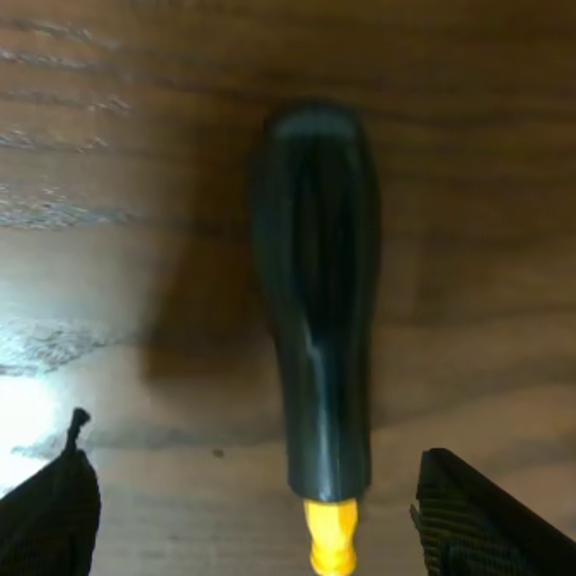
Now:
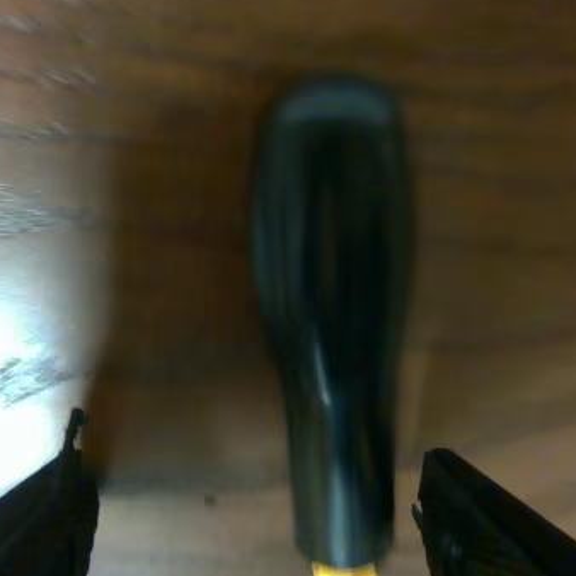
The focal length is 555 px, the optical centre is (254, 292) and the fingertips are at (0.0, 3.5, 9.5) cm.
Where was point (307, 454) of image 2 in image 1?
[300, 413]
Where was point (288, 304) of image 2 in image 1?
[282, 287]
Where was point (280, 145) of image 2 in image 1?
[273, 158]
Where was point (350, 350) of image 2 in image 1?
[329, 321]
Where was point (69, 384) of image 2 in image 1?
[103, 350]
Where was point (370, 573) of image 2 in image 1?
[351, 505]
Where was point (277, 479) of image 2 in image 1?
[275, 432]
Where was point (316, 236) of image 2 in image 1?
[299, 226]
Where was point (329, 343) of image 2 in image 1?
[313, 318]
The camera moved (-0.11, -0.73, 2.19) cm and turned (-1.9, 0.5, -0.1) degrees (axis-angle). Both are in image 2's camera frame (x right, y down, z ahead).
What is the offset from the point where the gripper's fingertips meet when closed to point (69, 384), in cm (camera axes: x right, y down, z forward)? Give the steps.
Match in image 1: (103, 350)
Lens distortion: small
Without the rotation = (103, 350) rotated by (1.9, -0.5, 0.1) degrees = (98, 331)
Disparity in y = 331 - 384 = -53 px
Pixels from centre = 331 - 292 = 39 px
Depth = (focal length × move down - pixels from centre × move ahead) / disparity = (555 × (-0.73) - 39 × 2.19) / (-53) = (-405.15 - 85.41) / (-53) = -490.56 / (-53) = 9.3 cm
Right of the camera = (x - centre x) × depth / focal length = (69 - 254) × 9.3 / 555 = -3.1 cm
Down from the camera = (y - centre y) × depth / focal length = (384 - 292) × 9.3 / 555 = 1.5 cm
Offset = (right, down, depth) - fingertips = (-3.1, 1.5, 9.3) - (0.0, 3.5, 9.5) = (-3.1, -2.0, -0.2) cm
Would the fingertips close on that exact spot? no
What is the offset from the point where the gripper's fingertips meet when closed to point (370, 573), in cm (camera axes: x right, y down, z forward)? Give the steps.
Match in image 1: (351, 505)
Lens distortion: small
Without the rotation = (351, 505) rotated by (1.9, -0.5, 0.1) degrees = (345, 484)
Disparity in y = 484 - 573 = -89 px
Pixels from centre = 484 - 292 = 192 px
Depth = (focal length × move down - pixels from centre × move ahead) / disparity = (555 × (-0.73) - 192 × 2.19) / (-89) = (-405.15 - 420.48) / (-89) = -825.63 / (-89) = 9.3 cm
Right of the camera = (x - centre x) × depth / focal length = (370 - 254) × 9.3 / 555 = 1.9 cm
Down from the camera = (y - centre y) × depth / focal length = (573 - 292) × 9.3 / 555 = 4.7 cm
Offset = (right, down, depth) - fingertips = (1.9, 4.7, 9.3) - (0.0, 3.5, 9.5) = (1.9, 1.2, -0.2) cm
Would the fingertips close on that exact spot? maybe
